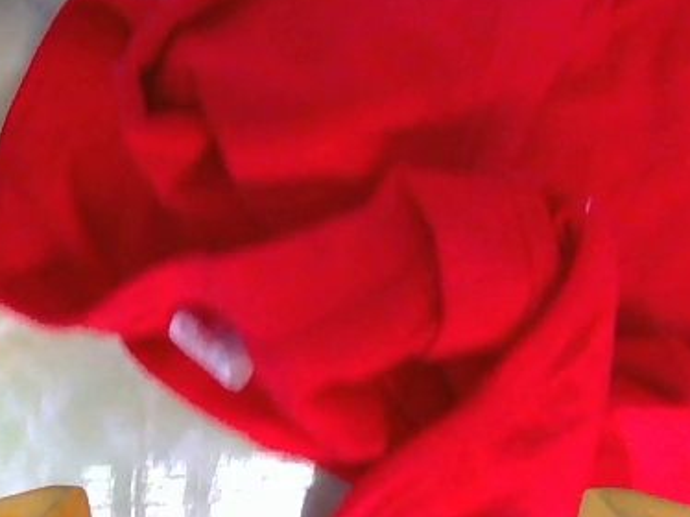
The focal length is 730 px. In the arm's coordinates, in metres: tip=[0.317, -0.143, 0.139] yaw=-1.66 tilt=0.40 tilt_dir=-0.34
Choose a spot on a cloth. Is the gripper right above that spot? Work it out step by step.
Cloth: pixel (428, 141)
Spot straight below the gripper: (304, 356)
Offset right in the image ≈ 0.033 m
Offset up in the image ≈ 0.047 m
Image right, in the arm's axes = (cos(yaw), sin(yaw)) = (cos(-1.66), sin(-1.66)) = (-0.089, -0.996)
Image up, in the arm's axes = (-sin(yaw), cos(yaw)) = (0.996, -0.089)
Move = offset right × image right + offset up × image up = 0.033 × (-0.089, -0.996) + 0.047 × (0.996, -0.089) = (0.044, -0.037) m
Goal = tip + move = (0.317, -0.143) + (0.044, -0.037) = (0.361, -0.180) m
Distance to move = √(0.044² + (-0.037)²) = 0.057 m
Lined up (within 0.02 m)? 0.057 ≥ 0.02, so no
